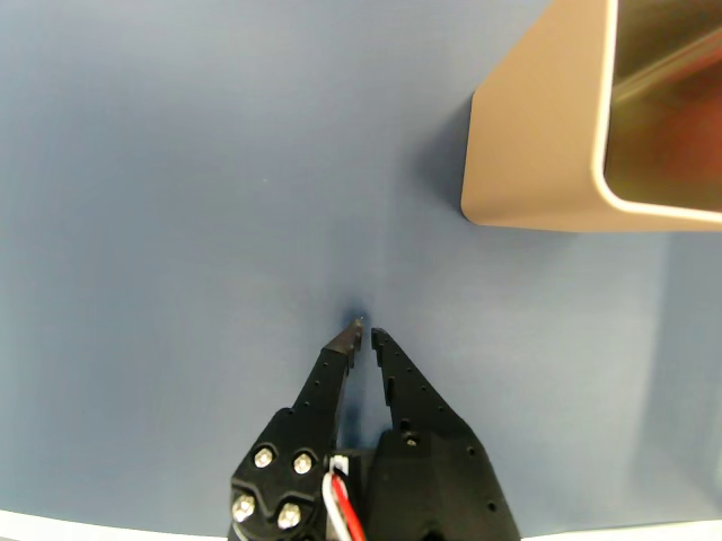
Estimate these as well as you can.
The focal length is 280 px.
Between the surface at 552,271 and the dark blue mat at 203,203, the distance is 204 millimeters.
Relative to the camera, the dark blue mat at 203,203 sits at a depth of 156 millimeters.
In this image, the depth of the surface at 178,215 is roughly 157 millimeters.
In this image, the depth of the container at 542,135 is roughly 94 millimeters.
